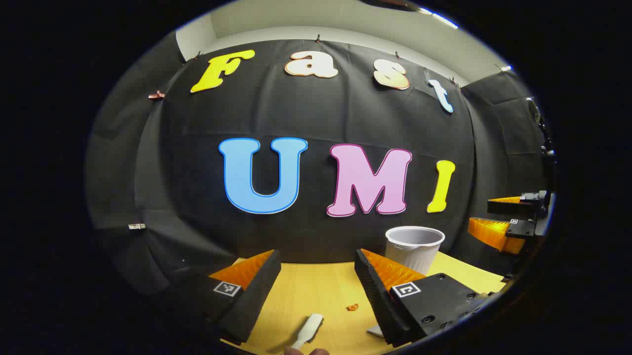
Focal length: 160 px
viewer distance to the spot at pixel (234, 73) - 41.7 centimetres
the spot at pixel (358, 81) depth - 45.9 centimetres
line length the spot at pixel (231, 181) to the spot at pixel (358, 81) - 60.5 centimetres
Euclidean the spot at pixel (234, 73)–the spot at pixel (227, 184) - 49.6 centimetres
